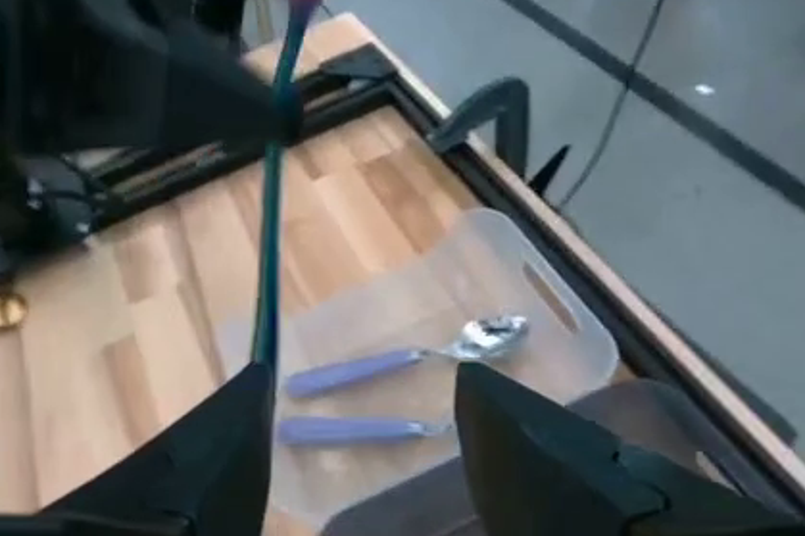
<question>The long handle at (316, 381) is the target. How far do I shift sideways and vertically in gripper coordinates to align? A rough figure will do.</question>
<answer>left by 1 cm, down by 16 cm</answer>
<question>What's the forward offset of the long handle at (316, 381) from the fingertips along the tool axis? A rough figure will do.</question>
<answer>28 cm</answer>
